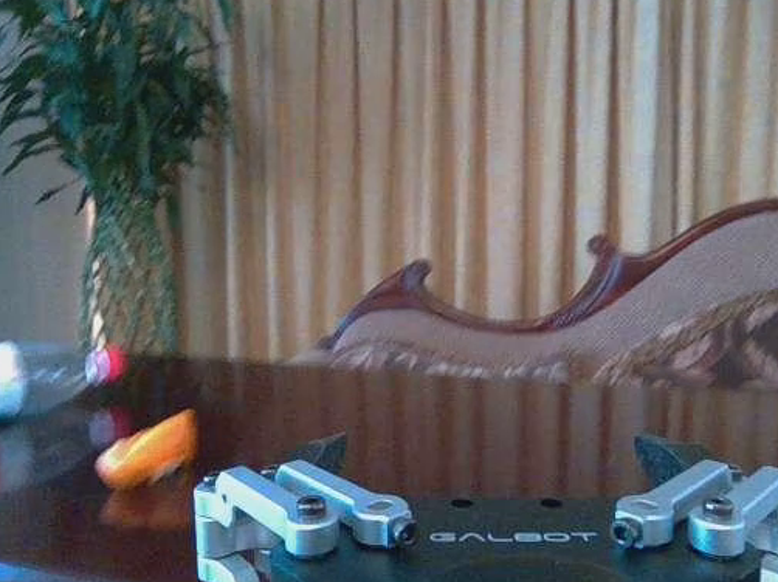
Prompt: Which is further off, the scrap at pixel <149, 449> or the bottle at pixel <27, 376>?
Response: The bottle.

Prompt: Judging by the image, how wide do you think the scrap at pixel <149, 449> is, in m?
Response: 0.033 meters.

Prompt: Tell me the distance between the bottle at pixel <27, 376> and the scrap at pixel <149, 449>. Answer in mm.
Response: 210 millimeters.

